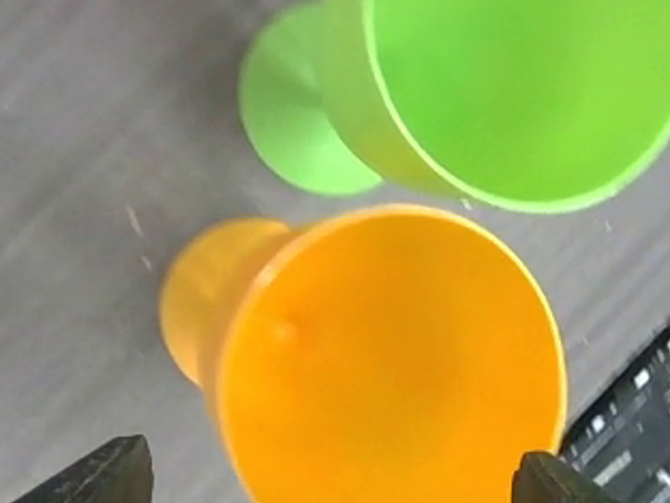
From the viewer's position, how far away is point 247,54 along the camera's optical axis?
13.09 inches

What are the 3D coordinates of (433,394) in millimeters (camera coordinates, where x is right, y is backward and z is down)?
(28, -233, 41)

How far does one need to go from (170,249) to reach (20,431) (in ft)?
0.296

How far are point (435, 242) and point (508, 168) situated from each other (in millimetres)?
34

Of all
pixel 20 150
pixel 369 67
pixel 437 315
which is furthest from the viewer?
pixel 20 150

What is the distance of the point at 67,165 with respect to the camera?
0.316 m

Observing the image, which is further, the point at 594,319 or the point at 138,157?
the point at 594,319

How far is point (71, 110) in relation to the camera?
12.43 inches

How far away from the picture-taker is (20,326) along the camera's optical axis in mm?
313

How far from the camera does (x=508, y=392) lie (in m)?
0.212

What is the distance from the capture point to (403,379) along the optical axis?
0.794 ft

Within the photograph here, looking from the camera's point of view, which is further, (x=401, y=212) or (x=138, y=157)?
(x=138, y=157)

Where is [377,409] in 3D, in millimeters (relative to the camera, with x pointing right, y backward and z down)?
(13, -244, 47)

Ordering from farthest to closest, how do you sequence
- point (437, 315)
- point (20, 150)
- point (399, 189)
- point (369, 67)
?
point (399, 189), point (20, 150), point (437, 315), point (369, 67)

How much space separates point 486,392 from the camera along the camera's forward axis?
0.219 m

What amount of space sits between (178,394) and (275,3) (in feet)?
0.515

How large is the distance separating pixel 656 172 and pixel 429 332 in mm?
206

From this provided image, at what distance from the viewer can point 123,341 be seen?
324 mm

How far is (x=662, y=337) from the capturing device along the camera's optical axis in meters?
0.397

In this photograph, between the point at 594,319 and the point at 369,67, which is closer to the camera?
the point at 369,67

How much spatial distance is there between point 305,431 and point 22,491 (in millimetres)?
140

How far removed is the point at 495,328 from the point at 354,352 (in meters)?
0.056

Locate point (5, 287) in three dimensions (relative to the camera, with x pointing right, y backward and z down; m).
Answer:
(-0.122, -0.311, 0.014)
